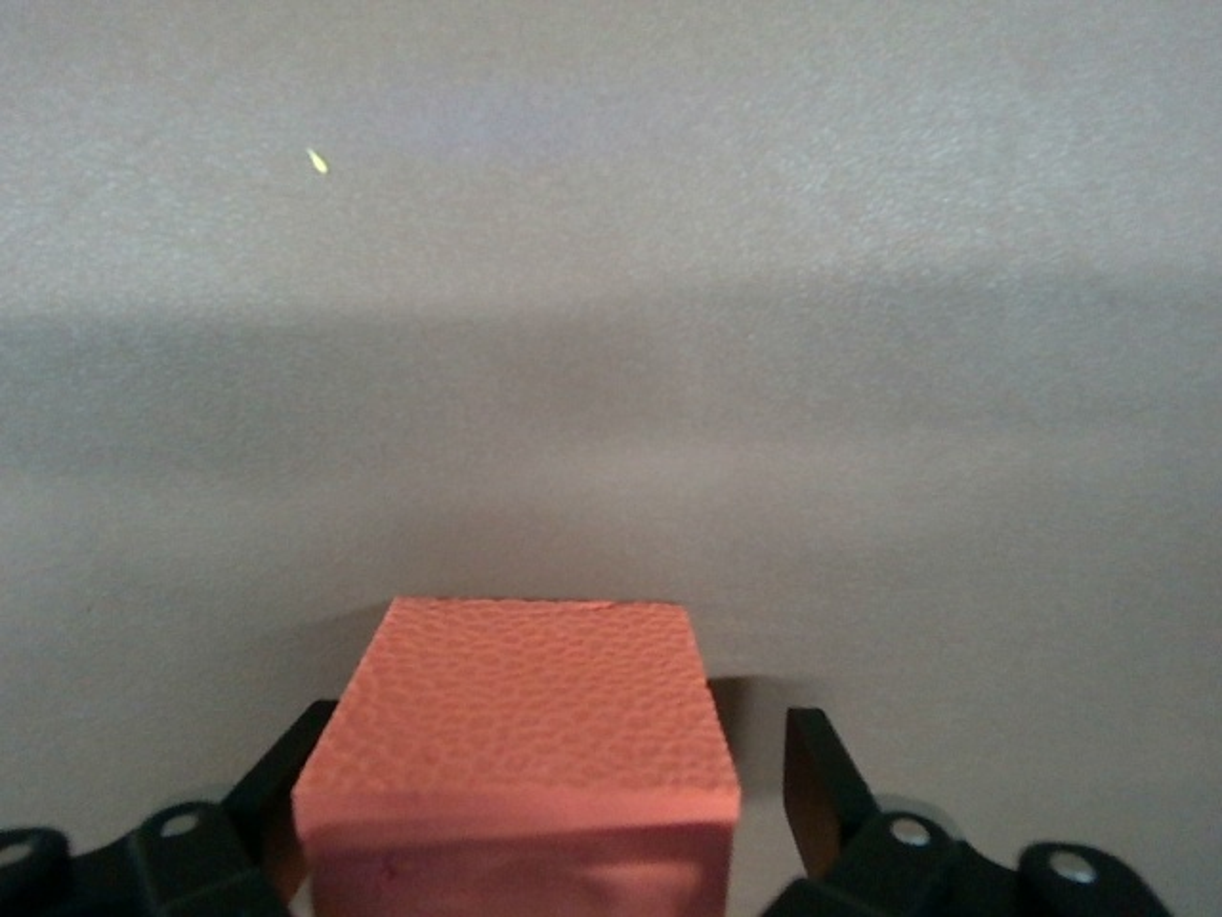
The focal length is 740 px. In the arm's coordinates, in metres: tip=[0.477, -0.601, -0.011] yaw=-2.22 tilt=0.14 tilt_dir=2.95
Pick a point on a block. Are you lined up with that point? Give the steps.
Block: pixel (520, 759)
Going straight down, the gripper lands at: (570, 746)
Gap right in the image ~ -0.006 m
Gap up in the image ~ 0.033 m
Image right, in the arm's axes = (cos(yaw), sin(yaw)) = (cos(-2.22), sin(-2.22)) = (-0.605, -0.797)
Image up, in the arm's axes = (-sin(yaw), cos(yaw)) = (0.797, -0.605)
Move = gap right * image right + gap up * image up = -0.006 * (-0.605, -0.797) + 0.033 * (0.797, -0.605) = (0.030, -0.015) m
New position = tip + move = (0.477, -0.601) + (0.030, -0.015) = (0.507, -0.616) m
Length of the move = sqrt(0.030**2 + (-0.015)**2) = 0.034 m
Lined up (within 0.02 m)? 0.034 >= 0.02, so no
